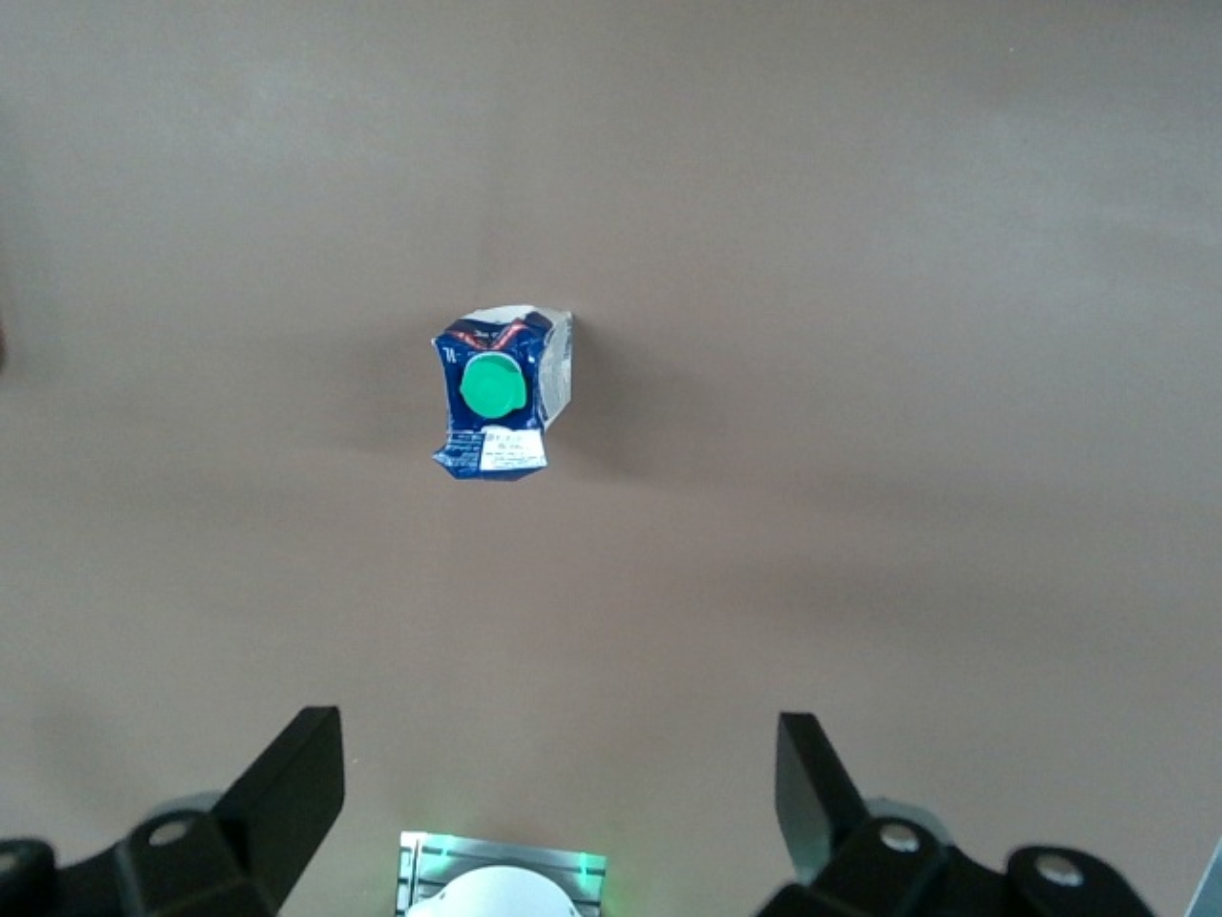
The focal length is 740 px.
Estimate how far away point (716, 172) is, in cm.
53.7
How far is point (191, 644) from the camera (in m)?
0.641
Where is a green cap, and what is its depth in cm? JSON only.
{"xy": [493, 383], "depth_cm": 38.4}
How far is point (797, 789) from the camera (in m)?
0.130
